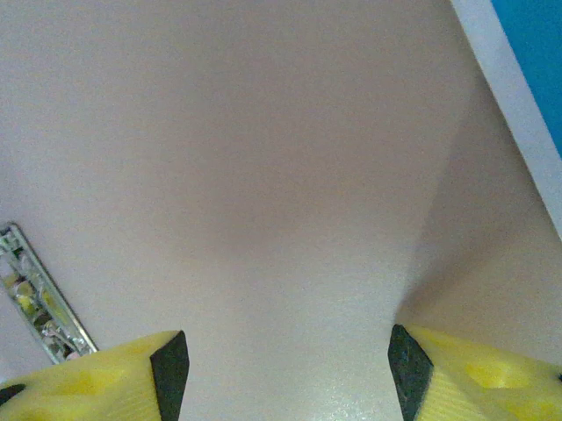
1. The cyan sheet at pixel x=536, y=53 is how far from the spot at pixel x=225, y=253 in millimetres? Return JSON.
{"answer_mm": 91}
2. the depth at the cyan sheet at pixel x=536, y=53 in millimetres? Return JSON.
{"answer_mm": 58}
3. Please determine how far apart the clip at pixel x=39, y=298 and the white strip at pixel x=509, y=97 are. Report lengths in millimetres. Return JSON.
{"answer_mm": 221}
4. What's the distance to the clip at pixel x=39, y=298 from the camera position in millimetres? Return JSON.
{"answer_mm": 182}
